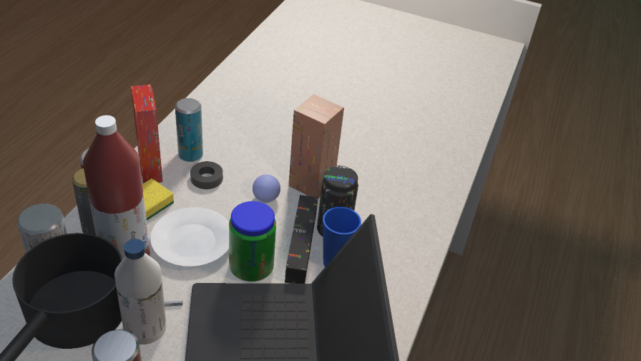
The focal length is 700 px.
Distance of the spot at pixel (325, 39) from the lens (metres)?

1.93 meters

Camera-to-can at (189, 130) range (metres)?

1.44 meters

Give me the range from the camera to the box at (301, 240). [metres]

1.30 meters

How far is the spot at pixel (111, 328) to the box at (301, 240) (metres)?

0.36 meters

